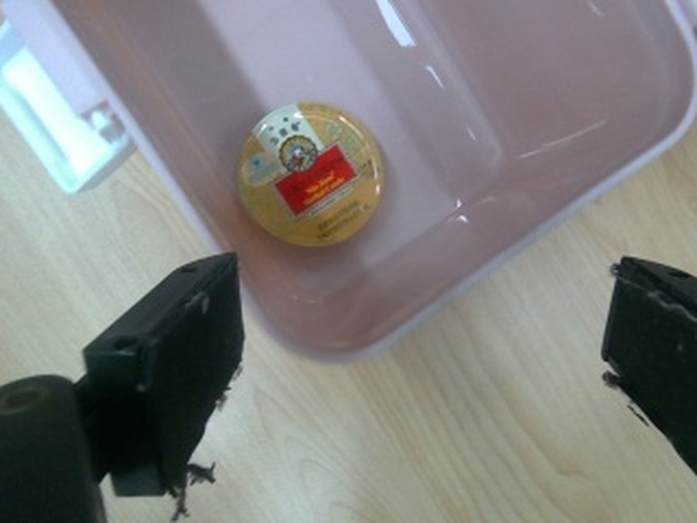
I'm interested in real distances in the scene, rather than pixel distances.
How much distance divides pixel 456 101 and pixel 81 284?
219 mm

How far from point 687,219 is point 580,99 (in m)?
0.148

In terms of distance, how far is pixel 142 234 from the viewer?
0.245 meters

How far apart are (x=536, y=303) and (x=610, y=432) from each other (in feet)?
0.308

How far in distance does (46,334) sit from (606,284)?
30.7 cm

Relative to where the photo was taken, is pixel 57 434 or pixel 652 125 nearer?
pixel 57 434

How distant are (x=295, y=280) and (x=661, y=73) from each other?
18.1 centimetres

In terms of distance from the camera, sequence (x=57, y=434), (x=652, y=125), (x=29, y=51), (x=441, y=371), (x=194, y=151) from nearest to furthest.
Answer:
(x=57, y=434) < (x=29, y=51) < (x=652, y=125) < (x=194, y=151) < (x=441, y=371)

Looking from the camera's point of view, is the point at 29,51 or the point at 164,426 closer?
the point at 164,426

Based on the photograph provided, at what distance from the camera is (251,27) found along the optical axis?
24.6 centimetres

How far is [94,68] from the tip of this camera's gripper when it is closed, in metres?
0.095

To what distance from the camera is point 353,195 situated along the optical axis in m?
0.230

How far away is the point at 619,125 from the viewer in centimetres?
17.4

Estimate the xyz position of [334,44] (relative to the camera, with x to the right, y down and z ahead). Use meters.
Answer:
(-0.007, -0.115, 0.252)

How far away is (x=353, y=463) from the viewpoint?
0.850ft

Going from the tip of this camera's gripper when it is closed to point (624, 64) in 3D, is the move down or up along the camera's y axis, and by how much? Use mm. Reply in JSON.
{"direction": "up", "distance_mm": 80}

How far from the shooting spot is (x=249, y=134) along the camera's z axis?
24.8cm

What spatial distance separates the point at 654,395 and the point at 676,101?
112 millimetres

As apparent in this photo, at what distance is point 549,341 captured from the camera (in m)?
0.271

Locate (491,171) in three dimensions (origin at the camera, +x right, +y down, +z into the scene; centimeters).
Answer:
(8.1, -5.1, 26.3)

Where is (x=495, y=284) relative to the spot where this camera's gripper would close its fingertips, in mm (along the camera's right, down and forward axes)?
(69, 5, 155)

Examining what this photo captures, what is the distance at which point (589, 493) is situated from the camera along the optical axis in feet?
0.907

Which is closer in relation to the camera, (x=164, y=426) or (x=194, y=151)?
(x=164, y=426)

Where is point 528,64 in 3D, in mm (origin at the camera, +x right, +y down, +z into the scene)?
(84, -92, 215)

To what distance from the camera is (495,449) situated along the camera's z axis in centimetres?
26.9

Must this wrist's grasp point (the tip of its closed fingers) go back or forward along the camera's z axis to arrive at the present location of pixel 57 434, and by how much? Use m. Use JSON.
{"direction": "back", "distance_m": 0.056}

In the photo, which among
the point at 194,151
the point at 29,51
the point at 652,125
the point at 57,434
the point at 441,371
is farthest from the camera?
the point at 441,371
